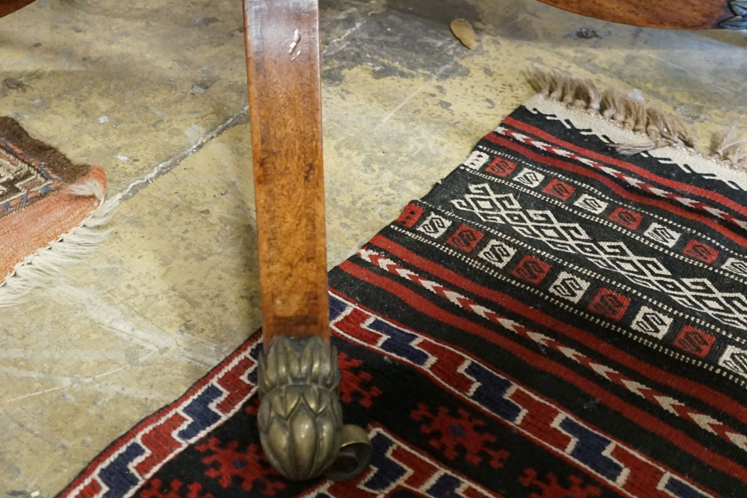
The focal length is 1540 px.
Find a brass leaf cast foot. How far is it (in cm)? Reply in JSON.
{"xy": [306, 412], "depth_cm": 101.1}
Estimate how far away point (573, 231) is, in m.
1.229
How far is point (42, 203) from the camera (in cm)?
125.4
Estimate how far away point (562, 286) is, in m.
1.175
